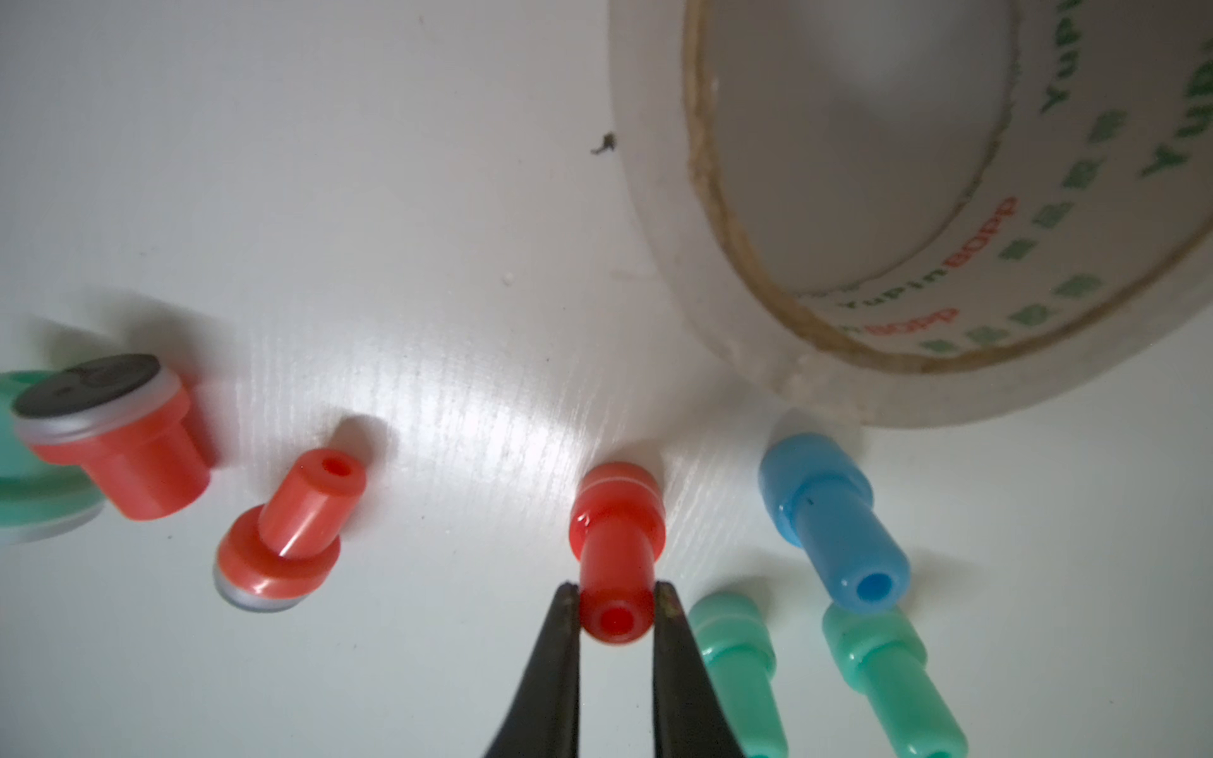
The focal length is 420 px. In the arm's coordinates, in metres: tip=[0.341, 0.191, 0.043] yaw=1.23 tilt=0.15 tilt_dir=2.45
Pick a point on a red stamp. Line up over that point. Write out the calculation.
Red stamp: pixel (617, 525)
Going straight down, the gripper lands at: (619, 613)
Error right in the picture ≈ 0.000 m
Error up in the picture ≈ 0.013 m
Picture right, in the arm's axes = (cos(yaw), sin(yaw)) = (cos(1.23), sin(1.23)) = (0.334, 0.942)
Picture up, in the arm's axes = (-sin(yaw), cos(yaw)) = (-0.942, 0.334)
Move = error right · picture right + error up · picture up = 0.000 · (0.334, 0.942) + 0.013 · (-0.942, 0.334) = (-0.012, 0.004) m
Goal = tip + move = (0.341, 0.191) + (-0.012, 0.004) = (0.329, 0.195) m
Length of the move = √((-0.012)² + 0.004²) = 0.013 m
Lined up already (within 0.02 m)? 0.013 < 0.02, so yes
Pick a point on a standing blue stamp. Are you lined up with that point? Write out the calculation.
Standing blue stamp: pixel (831, 519)
Going straight down, the gripper lands at: (619, 613)
Error right in the picture ≈ 0.051 m
Error up in the picture ≈ 0.015 m
Picture right, in the arm's axes = (cos(yaw), sin(yaw)) = (cos(1.23), sin(1.23)) = (0.334, 0.942)
Picture up, in the arm's axes = (-sin(yaw), cos(yaw)) = (-0.942, 0.334)
Move = error right · picture right + error up · picture up = 0.051 · (0.334, 0.942) + 0.015 · (-0.942, 0.334) = (0.003, 0.053) m
Goal = tip + move = (0.341, 0.191) + (0.003, 0.053) = (0.344, 0.244) m
Length of the move = √(0.003² + 0.053²) = 0.053 m
Lined up (within 0.02 m)? 0.053 ≥ 0.02, so no
